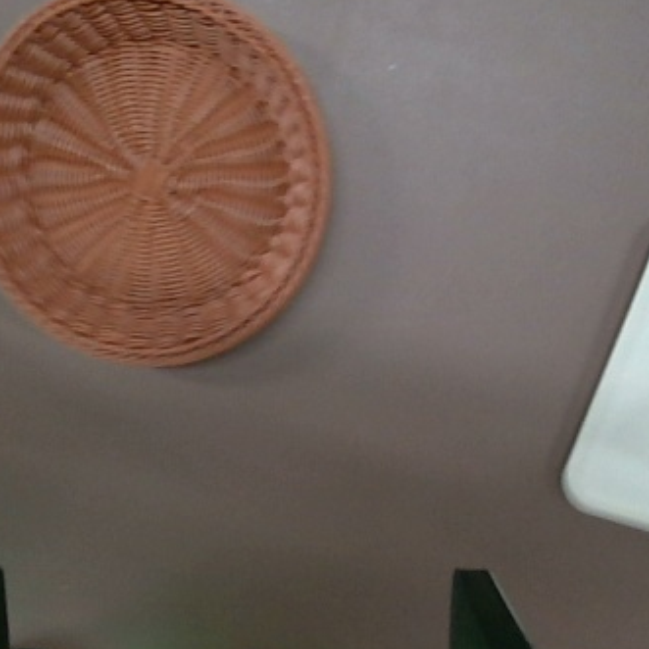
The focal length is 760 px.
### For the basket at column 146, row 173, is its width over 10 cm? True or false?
True.

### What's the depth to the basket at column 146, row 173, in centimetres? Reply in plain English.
I'd estimate 62.8 cm.

